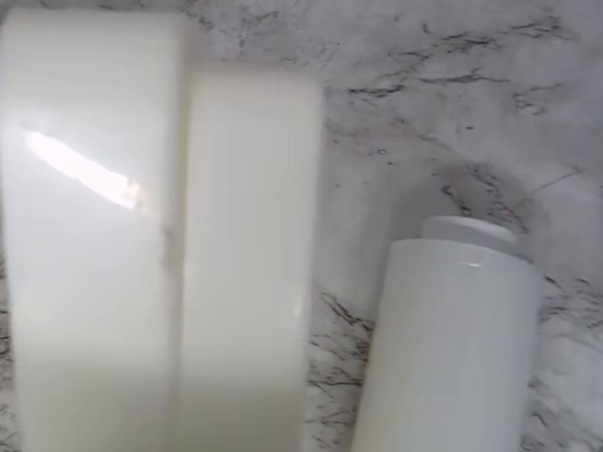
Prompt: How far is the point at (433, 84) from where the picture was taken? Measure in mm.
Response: 376

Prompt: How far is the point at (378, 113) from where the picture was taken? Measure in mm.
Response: 367

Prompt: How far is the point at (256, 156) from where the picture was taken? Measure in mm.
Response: 67

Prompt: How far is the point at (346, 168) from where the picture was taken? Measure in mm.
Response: 356

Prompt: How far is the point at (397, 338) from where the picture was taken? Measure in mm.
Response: 301

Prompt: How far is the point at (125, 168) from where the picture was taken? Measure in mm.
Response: 63

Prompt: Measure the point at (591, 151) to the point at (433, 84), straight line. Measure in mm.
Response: 90

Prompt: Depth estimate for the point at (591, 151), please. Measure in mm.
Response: 383

